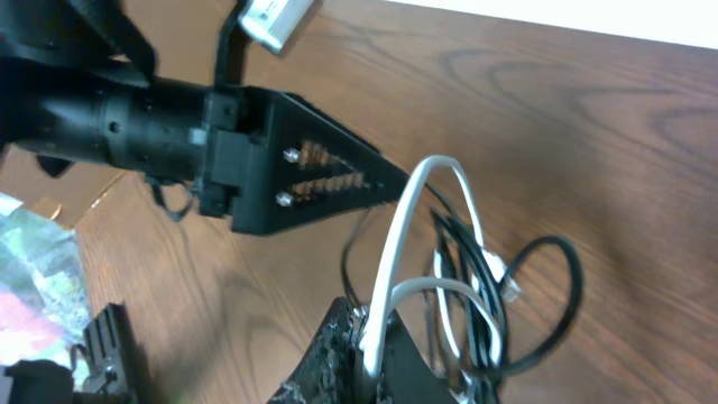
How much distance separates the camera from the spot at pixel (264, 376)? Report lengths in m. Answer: 0.418
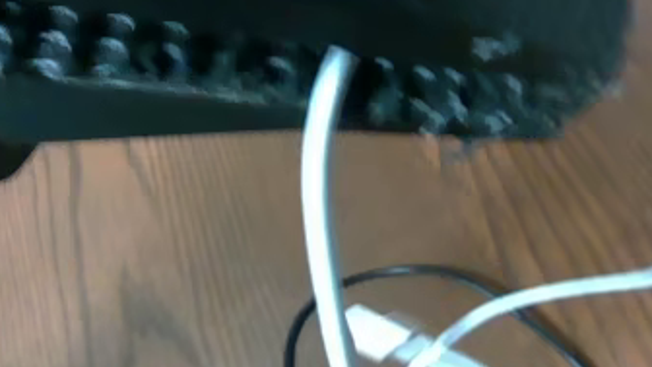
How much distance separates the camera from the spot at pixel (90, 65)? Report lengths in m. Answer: 0.075
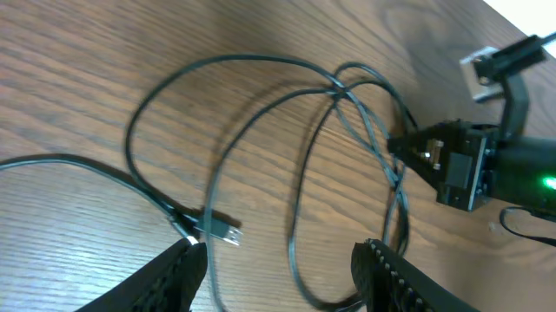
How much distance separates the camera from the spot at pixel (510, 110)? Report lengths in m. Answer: 0.213
